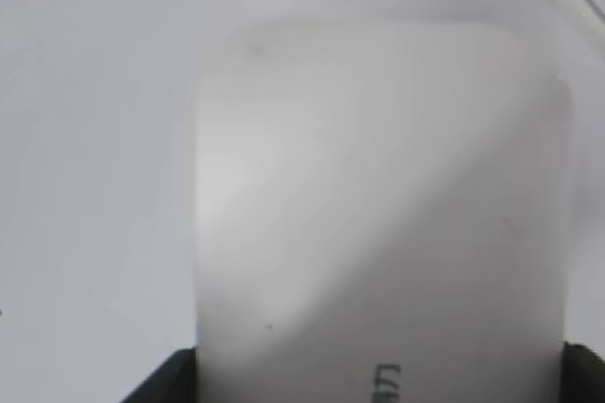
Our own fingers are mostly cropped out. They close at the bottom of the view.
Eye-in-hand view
vertical offset of the eraser at (378, 358) from the tool axis in the gripper frame, in mm? Roughly is fine. -> Nudge it 16 millimeters up.
Checking: how far is the eraser at (378, 358) from my camera right now, in mm? Roughly is fine. -> About 103 millimeters.
